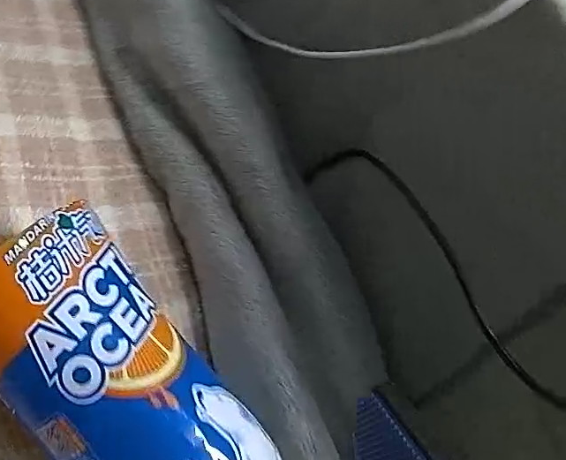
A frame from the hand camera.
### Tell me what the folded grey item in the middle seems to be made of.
It seems to be made of soft, fleecy fabric.

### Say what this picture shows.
An orange and blue Arctic Ocean drink can lies on a beige plaid fabric next to a folded grey cloth, with a black cable and a pale cable over a dark grey surface.

### Where along the depth axis is pixel x=558, y=158, counting from the camera in mm?
Roughly 177 millimetres

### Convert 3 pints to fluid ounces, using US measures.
48 fluid ounces

### What margin of depth does pixel x=494, y=457 have over the point located at x=131, y=391 in mm?
Roughly 52 millimetres

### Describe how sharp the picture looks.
Slightly soft and grainy

